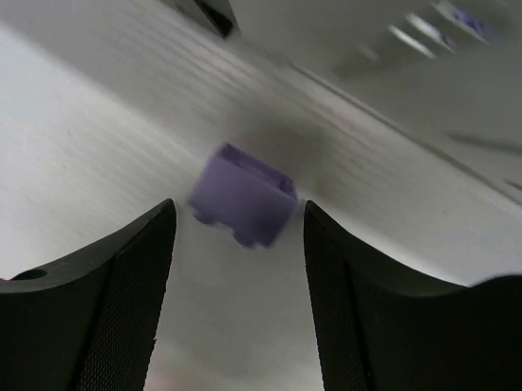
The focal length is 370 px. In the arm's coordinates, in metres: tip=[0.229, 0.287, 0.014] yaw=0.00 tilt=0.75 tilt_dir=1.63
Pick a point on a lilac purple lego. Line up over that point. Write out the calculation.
Lilac purple lego: pixel (242, 196)
Going straight down, the gripper lands at: (237, 210)
Error right in the picture ≈ 0.004 m
Error up in the picture ≈ 0.012 m
Picture right, in the arm's axes = (cos(yaw), sin(yaw)) = (cos(0.00), sin(0.00)) = (1.000, 0.000)
Picture up, in the arm's axes = (-sin(yaw), cos(yaw)) = (0.000, 1.000)
Move = error right × picture right + error up × picture up = 0.004 × (1.000, 0.000) + 0.012 × (0.000, 1.000) = (0.004, 0.012) m
Goal = tip + move = (0.229, 0.287) + (0.004, 0.012) = (0.233, 0.299) m
Distance to move = √(0.004² + 0.012²) = 0.013 m
Lined up already (within 0.02 m)? 0.013 < 0.02, so yes
